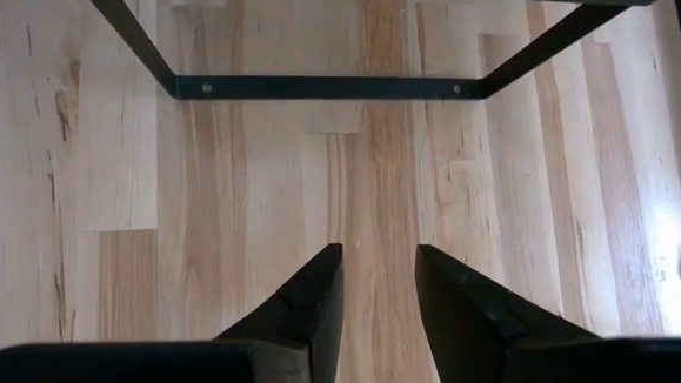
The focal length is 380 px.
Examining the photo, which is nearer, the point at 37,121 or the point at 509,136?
the point at 37,121

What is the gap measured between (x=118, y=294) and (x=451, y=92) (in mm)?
250

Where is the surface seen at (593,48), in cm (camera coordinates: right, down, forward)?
(20.0, -11.3, 29.4)

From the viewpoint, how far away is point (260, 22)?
0.257 metres

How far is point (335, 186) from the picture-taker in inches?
9.87

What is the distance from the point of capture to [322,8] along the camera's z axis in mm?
265

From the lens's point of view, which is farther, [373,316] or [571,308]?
[571,308]

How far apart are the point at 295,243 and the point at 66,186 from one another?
0.138m

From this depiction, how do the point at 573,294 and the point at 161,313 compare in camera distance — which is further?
the point at 573,294

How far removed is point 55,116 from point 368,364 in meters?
0.242

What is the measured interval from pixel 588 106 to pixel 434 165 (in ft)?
0.448

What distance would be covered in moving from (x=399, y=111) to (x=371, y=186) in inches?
2.23

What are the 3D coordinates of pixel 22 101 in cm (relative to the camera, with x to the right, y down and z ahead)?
(-18.6, -5.3, 22.6)

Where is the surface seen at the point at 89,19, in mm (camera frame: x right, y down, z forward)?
(-154, -106, 237)

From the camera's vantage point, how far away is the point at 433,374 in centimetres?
24.5

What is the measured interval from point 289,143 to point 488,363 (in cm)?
20.4

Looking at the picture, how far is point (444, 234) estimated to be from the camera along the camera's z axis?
0.846 feet

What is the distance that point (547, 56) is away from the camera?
20.8 centimetres

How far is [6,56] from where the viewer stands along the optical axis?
0.227 metres

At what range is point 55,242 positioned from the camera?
8.70 inches

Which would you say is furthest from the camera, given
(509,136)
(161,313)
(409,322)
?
(509,136)

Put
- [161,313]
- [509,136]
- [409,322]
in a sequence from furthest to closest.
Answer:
[509,136] > [409,322] > [161,313]

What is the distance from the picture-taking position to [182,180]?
0.236m
